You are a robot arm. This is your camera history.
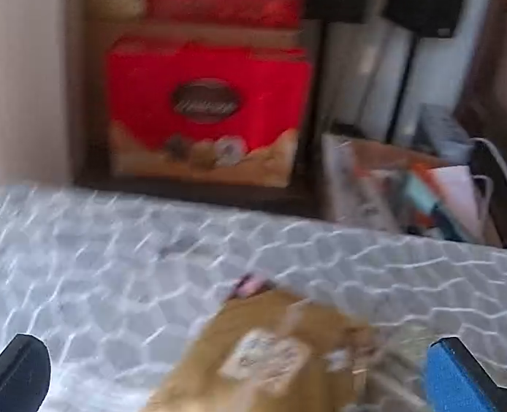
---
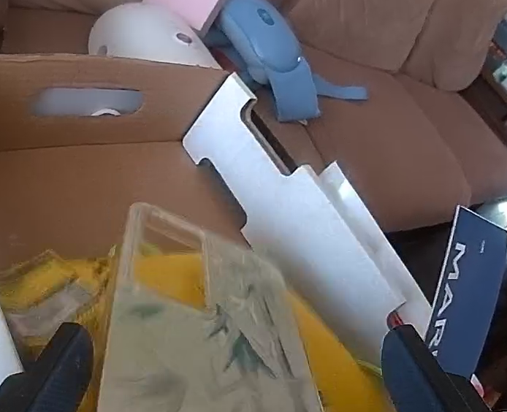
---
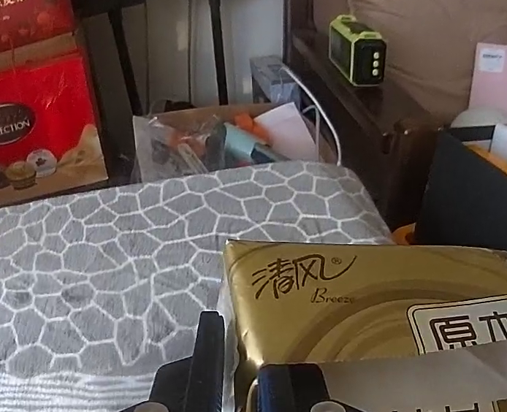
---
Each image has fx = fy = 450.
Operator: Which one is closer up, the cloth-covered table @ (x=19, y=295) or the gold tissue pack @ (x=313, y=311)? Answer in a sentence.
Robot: Of the cloth-covered table @ (x=19, y=295) and the gold tissue pack @ (x=313, y=311), the one in front from the camera's view is the gold tissue pack.
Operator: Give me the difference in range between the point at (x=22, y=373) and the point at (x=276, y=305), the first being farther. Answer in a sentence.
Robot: From the viewpoint, the point at (x=22, y=373) is farther than the point at (x=276, y=305) by approximately 0.147 metres.
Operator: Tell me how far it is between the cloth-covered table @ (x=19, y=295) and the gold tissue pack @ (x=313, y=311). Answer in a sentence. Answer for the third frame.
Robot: The cloth-covered table @ (x=19, y=295) and the gold tissue pack @ (x=313, y=311) sit about 0.290 metres from each other.
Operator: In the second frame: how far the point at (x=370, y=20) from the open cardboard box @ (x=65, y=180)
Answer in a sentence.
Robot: Measured point to point, the point at (x=370, y=20) and the open cardboard box @ (x=65, y=180) are 1.109 metres apart.
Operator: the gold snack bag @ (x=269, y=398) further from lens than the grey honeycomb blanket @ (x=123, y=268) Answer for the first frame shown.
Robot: No
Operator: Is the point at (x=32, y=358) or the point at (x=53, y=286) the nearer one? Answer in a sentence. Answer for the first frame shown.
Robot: Depth-wise, of the point at (x=32, y=358) and the point at (x=53, y=286), the nearer is the point at (x=32, y=358).
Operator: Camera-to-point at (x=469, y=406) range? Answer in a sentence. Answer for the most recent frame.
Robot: The camera sees the point at (x=469, y=406) at a depth of 0.104 metres.
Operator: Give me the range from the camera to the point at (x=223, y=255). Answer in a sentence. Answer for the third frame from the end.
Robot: From the lens, the point at (x=223, y=255) is about 0.380 metres away.
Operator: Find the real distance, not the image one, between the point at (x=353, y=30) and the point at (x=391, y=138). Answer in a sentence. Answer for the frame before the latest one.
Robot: The actual distance between the point at (x=353, y=30) and the point at (x=391, y=138) is close to 0.334 metres.
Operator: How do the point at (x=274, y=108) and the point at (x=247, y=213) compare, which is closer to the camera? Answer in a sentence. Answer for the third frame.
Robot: When the point at (x=274, y=108) and the point at (x=247, y=213) are compared by distance to the camera, the closer is the point at (x=247, y=213).
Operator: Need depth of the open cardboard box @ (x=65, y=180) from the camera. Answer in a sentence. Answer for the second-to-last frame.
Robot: In camera coordinates, the open cardboard box @ (x=65, y=180) has a depth of 0.226 metres.
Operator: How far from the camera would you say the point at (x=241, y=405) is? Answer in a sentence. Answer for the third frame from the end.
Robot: The range from the camera to the point at (x=241, y=405) is 0.206 metres.
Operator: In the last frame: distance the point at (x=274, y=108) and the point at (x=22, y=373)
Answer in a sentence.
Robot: In the real scene, the point at (x=274, y=108) and the point at (x=22, y=373) are separated by 0.788 metres, point to point.
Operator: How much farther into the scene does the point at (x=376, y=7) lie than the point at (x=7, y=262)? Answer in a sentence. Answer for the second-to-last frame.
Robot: Along the optical axis, the point at (x=376, y=7) is offset behind the point at (x=7, y=262) by 0.939 metres.
